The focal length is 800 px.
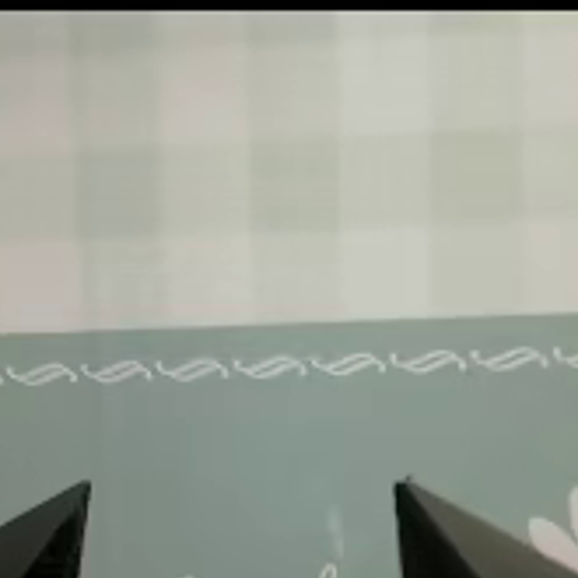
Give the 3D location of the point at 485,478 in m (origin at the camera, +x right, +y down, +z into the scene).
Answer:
(0.090, 0.087, 0.370)

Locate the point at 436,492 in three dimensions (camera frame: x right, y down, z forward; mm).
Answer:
(68, 94, 369)

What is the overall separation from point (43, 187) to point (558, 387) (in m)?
0.256

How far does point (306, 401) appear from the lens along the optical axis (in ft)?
1.222

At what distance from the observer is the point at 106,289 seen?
1.233 ft

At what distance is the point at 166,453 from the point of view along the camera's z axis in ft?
1.221

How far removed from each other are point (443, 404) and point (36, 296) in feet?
0.648

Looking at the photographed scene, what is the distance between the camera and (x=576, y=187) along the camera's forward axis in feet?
1.231

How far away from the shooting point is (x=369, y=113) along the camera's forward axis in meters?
0.375

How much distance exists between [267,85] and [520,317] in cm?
15.6

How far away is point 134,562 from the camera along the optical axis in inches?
14.54

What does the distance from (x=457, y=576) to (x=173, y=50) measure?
28.8 cm

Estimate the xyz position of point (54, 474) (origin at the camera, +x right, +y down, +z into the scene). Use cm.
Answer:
(-11.2, 8.9, 37.2)

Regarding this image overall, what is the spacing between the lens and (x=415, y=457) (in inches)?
14.62

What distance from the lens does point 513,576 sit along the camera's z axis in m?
0.140

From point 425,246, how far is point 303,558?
15.6 centimetres

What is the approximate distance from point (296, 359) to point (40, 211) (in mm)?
139

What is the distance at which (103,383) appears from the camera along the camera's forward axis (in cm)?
37.4
